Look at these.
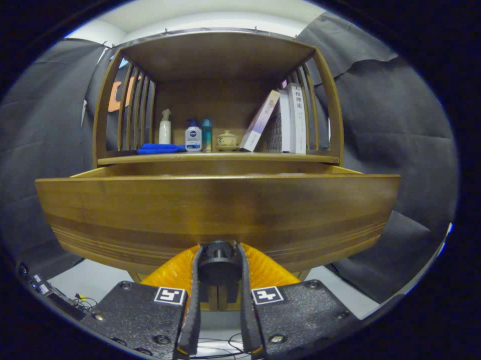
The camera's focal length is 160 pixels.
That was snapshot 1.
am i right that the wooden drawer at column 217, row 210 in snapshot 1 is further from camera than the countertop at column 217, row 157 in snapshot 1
no

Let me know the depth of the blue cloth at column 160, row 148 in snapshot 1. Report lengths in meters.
~0.448 meters

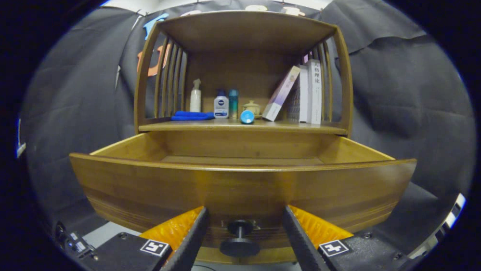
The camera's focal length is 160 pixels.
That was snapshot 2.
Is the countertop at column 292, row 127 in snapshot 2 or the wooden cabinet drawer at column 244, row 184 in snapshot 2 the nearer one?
the wooden cabinet drawer

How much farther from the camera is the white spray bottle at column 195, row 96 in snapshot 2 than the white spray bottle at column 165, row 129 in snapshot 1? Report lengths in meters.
0.091 meters

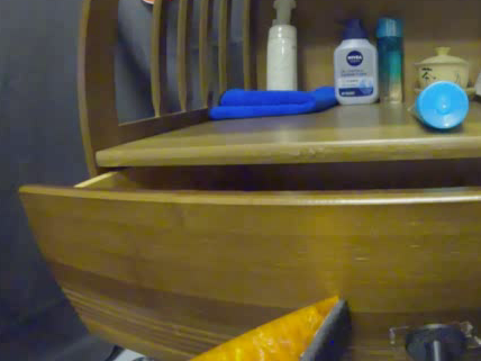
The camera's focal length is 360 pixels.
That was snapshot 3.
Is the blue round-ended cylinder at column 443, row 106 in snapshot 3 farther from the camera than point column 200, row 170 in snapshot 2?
yes

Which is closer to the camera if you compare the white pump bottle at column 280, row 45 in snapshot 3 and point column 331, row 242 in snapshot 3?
point column 331, row 242 in snapshot 3

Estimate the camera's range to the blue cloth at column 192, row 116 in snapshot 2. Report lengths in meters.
~0.535 meters

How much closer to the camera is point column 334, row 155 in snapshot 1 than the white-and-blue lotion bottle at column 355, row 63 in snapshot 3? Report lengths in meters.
0.134 meters

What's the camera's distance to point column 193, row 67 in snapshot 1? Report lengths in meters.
~0.423 meters

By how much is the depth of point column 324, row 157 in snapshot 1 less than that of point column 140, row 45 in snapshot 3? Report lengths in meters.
0.717 meters

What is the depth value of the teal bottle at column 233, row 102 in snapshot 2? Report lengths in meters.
~0.643 meters

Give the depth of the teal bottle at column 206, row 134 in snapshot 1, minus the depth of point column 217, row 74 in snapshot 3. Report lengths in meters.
0.083 meters

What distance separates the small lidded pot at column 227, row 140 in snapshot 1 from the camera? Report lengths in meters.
~0.534 meters

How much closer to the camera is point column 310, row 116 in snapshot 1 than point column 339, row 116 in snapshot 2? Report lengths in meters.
0.503 meters

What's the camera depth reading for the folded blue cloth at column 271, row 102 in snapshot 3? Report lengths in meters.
~0.426 meters

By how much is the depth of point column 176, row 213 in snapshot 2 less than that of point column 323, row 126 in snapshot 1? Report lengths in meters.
0.799 meters

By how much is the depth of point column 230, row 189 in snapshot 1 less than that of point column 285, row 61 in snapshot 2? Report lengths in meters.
0.503 meters

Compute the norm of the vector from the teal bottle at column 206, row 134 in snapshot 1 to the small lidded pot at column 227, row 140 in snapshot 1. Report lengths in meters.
~0.099 meters

